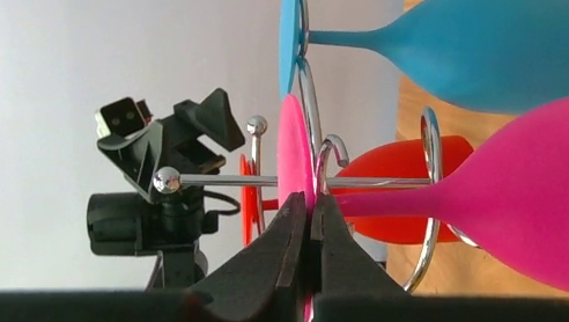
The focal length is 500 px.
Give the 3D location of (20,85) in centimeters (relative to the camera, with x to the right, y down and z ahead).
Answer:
(-40.7, -11.9, 80.8)

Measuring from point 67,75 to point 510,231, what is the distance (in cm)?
80.0

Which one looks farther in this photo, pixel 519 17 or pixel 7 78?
pixel 7 78

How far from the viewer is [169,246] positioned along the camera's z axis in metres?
0.583

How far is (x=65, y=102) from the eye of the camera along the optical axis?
2.692ft

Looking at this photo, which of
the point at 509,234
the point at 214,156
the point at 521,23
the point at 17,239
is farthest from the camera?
the point at 17,239

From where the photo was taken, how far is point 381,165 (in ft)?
1.222

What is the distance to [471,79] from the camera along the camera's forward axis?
0.261 meters

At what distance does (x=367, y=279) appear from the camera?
82mm

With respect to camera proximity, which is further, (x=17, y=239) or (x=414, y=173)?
(x=17, y=239)

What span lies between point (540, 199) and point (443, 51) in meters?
0.148

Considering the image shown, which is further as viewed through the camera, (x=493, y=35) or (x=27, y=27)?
(x=27, y=27)

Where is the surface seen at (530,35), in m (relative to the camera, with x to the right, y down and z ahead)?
(0.131, -0.067, 0.249)

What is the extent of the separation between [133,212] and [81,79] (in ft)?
1.128

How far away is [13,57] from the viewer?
79.6cm

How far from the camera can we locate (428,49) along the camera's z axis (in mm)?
264

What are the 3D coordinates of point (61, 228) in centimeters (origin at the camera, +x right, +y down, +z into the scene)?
(-36.7, 11.1, 87.2)

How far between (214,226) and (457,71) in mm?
411

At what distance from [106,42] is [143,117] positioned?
0.889 feet

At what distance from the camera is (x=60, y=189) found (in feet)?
2.805

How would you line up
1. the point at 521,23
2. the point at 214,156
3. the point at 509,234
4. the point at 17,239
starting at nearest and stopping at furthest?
the point at 509,234
the point at 521,23
the point at 214,156
the point at 17,239

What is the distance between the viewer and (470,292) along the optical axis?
56.4 centimetres

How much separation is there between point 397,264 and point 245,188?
544 millimetres
